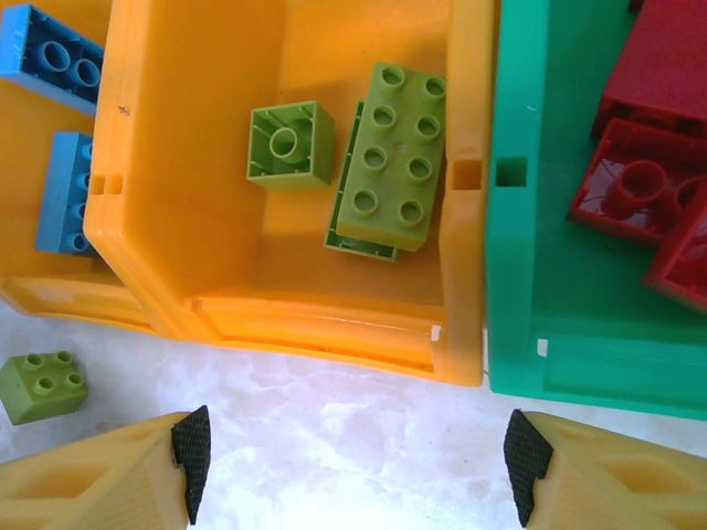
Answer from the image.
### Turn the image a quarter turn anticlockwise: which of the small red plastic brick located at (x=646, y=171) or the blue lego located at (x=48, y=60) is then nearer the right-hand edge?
the small red plastic brick

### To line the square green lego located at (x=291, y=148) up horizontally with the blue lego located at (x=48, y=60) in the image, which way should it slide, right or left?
left

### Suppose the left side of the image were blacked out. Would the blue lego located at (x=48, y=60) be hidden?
yes

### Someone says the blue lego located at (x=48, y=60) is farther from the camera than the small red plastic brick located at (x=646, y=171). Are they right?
yes

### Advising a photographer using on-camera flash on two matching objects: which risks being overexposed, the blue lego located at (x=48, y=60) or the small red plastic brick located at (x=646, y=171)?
the small red plastic brick

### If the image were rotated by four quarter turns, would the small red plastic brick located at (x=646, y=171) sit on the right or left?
right

